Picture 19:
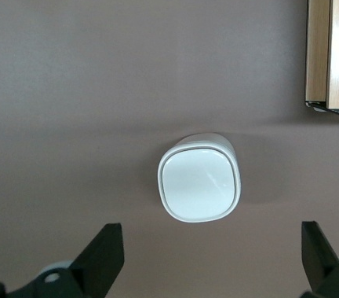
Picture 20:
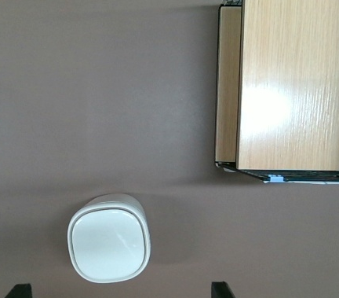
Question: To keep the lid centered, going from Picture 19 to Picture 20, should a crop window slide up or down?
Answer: down

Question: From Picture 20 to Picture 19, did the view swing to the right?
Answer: no

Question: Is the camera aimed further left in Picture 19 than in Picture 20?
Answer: yes

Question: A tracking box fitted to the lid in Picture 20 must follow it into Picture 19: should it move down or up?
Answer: up

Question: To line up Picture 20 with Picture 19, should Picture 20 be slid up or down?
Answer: up

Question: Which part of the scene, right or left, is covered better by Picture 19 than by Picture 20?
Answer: left

